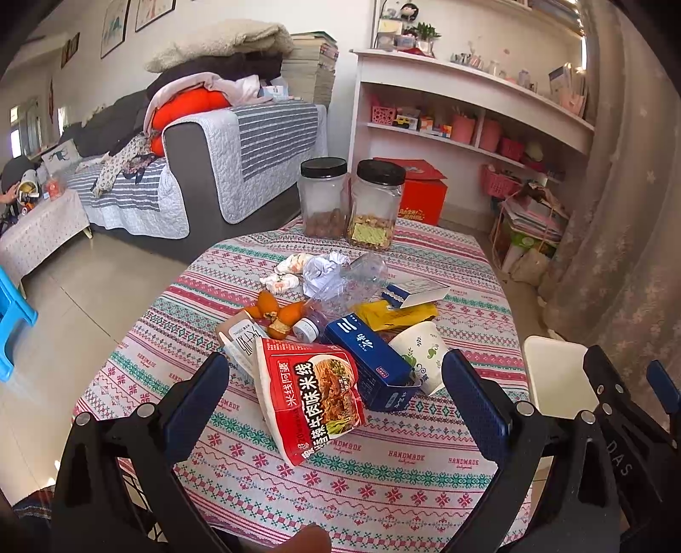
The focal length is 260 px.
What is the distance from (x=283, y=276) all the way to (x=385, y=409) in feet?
0.822

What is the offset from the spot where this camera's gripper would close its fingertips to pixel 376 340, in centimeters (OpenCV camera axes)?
(4.8, 3.2, 16.3)

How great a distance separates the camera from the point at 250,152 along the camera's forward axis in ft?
2.123

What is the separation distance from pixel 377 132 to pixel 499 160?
634mm

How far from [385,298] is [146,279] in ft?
2.830

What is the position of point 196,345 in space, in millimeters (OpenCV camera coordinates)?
(-196, 90, 324)

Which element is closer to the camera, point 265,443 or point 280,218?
point 265,443

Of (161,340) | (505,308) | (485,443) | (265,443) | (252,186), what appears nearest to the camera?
(485,443)

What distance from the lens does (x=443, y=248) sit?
558 millimetres

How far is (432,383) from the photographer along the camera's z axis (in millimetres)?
269

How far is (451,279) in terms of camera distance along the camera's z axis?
0.472 meters

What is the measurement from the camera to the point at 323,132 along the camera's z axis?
103.8cm

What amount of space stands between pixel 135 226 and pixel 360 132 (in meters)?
0.931

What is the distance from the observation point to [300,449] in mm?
201

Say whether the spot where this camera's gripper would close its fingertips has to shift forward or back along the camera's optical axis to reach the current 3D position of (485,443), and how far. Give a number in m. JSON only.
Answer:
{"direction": "back", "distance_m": 0.066}

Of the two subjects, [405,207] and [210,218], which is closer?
[210,218]

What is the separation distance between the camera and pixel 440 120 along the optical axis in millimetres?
950

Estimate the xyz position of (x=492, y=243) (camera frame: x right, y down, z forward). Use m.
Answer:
(0.773, -0.186, 1.122)

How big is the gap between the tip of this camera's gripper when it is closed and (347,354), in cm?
11.5

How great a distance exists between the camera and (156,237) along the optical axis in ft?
2.457

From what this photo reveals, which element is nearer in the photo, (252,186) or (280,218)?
(252,186)

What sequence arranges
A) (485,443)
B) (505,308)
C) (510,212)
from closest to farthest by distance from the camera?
(485,443)
(505,308)
(510,212)

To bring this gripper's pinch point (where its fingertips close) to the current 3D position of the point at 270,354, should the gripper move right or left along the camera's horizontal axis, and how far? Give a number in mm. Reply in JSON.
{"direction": "left", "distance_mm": 56}

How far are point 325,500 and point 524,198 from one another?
44.15 inches

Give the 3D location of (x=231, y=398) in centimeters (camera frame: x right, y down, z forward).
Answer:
(-12.3, 13.7, 27.0)

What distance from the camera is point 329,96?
3.355 ft

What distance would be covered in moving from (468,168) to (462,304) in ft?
3.342
